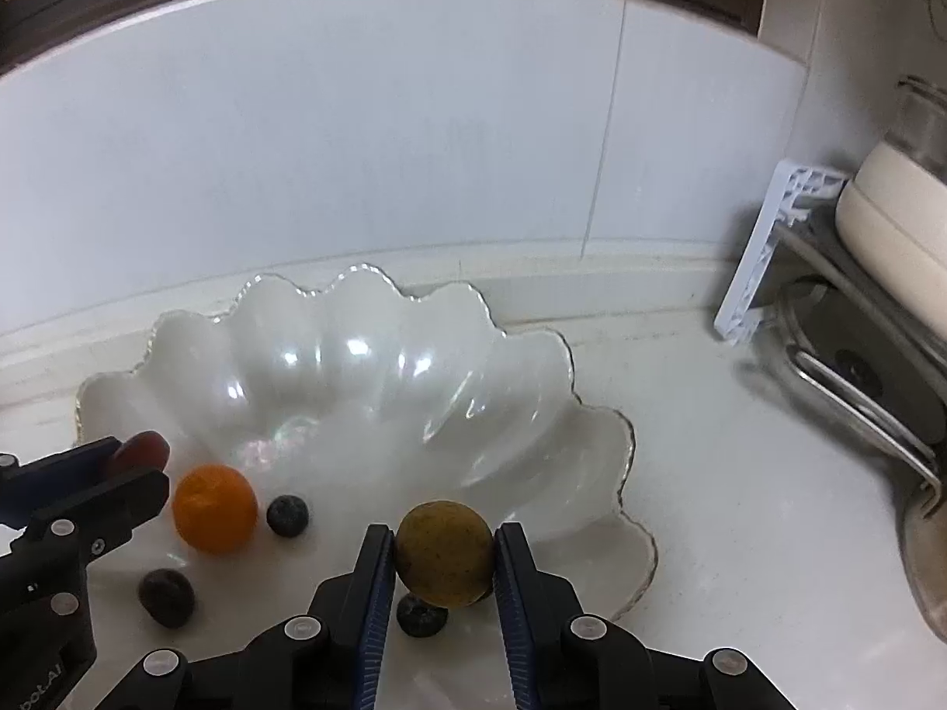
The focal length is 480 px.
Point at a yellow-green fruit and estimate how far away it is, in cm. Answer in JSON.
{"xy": [442, 538], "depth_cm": 11.1}
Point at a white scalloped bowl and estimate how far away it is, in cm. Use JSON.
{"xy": [369, 402], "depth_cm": 28.1}
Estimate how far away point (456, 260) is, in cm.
32.2
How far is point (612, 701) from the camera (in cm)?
5.8
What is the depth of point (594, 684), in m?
0.065
